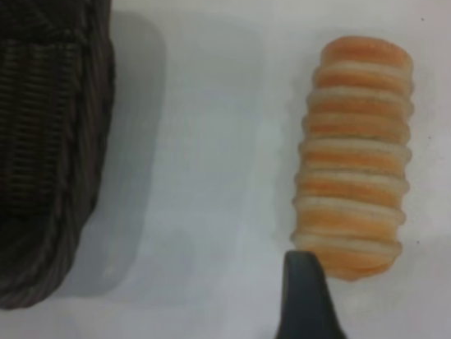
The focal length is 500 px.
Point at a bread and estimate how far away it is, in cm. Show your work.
Pixel: (356, 155)
Edge pixels: (342, 278), (368, 37)
Apparent size = √((368 − 342)² + (278 − 37)²) = 242 px
Actual size ≈ 14.2 cm
Depth = focal length × actual size ÷ apparent size = 500 × 14.2 ÷ 242 = 29.3 cm
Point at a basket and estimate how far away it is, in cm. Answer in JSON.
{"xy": [21, 126], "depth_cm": 35.6}
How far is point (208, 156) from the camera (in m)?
0.335
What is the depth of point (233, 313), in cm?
31.0
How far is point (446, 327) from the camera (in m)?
0.291
